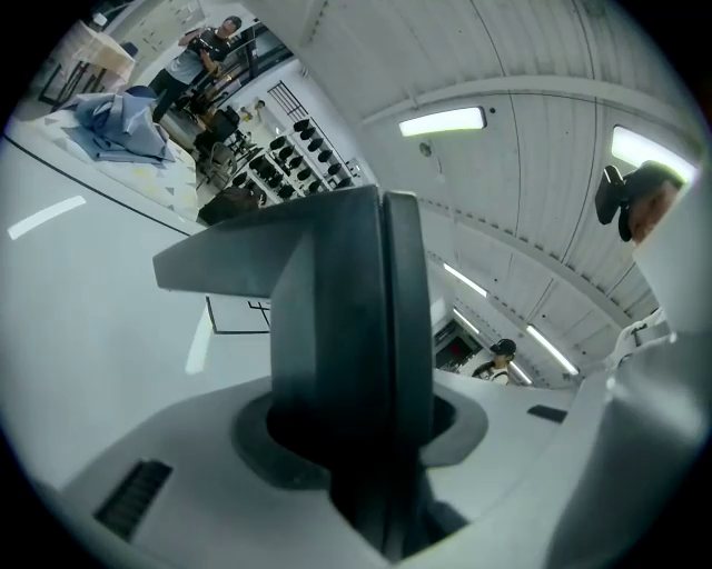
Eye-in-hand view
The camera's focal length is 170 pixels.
Query: How far away does the surface at [453, 171] sit from the point where this was shot?
Result: 205 centimetres.
Query: Is the surface at [287, 170] nearer than 500 centimetres to the camera or not?
Result: Yes.
Query: Depth estimate for the surface at [437, 153], please.
Result: 198 centimetres.
Query: The surface at [437, 153] and the surface at [287, 170]: distance?
Result: 230 centimetres.
Query: Is the surface at [456, 262] more in the foreground than the surface at [437, 288]?
Result: Yes.
